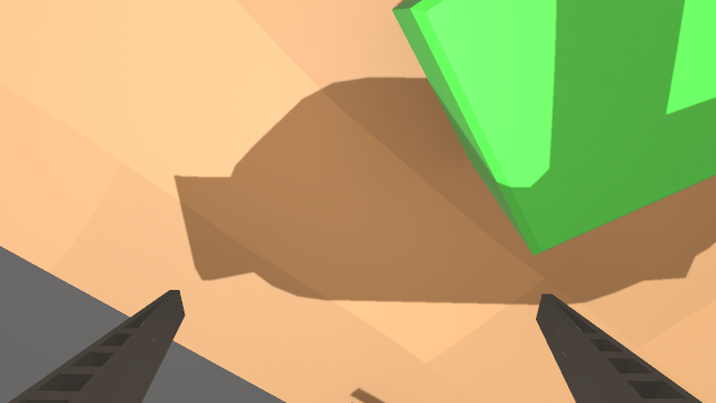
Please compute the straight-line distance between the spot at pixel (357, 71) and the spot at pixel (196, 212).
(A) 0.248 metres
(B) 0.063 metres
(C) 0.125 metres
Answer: (B)
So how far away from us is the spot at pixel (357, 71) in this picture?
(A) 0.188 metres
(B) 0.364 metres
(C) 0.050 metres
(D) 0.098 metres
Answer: (D)
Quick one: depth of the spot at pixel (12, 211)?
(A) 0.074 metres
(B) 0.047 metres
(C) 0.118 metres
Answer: (C)
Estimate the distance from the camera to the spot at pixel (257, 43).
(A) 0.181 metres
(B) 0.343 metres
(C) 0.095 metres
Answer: (C)
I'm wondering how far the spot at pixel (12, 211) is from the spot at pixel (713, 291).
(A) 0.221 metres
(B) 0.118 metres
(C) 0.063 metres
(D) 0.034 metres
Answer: (A)
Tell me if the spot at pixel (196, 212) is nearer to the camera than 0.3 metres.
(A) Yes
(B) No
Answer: (A)
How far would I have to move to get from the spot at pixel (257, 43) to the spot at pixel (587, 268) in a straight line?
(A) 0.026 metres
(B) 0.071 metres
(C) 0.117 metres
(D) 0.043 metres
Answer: (C)
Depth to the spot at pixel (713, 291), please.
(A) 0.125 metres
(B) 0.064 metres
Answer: (A)
